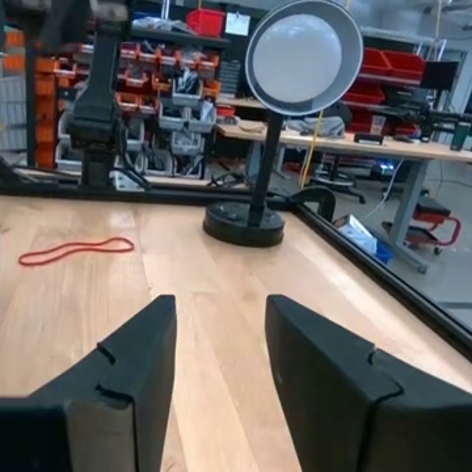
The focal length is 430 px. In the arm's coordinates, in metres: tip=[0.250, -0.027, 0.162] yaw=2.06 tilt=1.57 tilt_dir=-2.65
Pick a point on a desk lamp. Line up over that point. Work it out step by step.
Desk lamp: at (304, 45)
Going straight down, the gripper lands: below the image
Error right in the image ≈ 0.115 m
Error up in the image ≈ 0.403 m
Image right, in the arm's axes = (cos(yaw), sin(yaw)) = (cos(2.06), sin(2.06)) = (-0.470, 0.883)
Image up, in the arm's axes = (-sin(yaw), cos(yaw)) = (-0.883, -0.470)
Move = error right × image right + error up × image up = 0.115 × (-0.470, 0.883) + 0.403 × (-0.883, -0.470) = (-0.410, -0.088) m
New position = tip + move = (0.250, -0.027) + (-0.410, -0.088) = (-0.160, -0.115) m
Distance to move = √((-0.410)² + (-0.088)²) = 0.419 m
Lined up before moving (within 0.02 m)? 0.419 ≥ 0.02, so no
